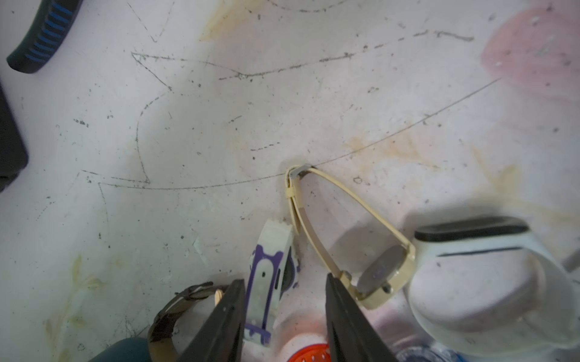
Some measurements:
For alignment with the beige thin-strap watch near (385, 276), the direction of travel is right.
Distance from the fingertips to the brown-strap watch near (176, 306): 0.095 m.
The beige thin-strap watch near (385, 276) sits 0.094 m from the camera.
